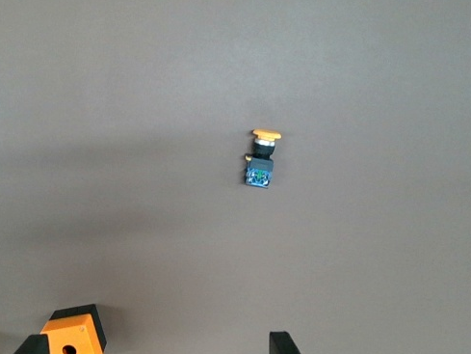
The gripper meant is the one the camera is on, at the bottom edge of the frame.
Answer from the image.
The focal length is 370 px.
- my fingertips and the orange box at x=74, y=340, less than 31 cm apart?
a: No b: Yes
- a
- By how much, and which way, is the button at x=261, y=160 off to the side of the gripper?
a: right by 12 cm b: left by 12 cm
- a
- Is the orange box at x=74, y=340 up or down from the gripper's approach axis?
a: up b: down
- b
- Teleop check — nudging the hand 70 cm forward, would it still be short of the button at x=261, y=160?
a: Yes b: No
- b
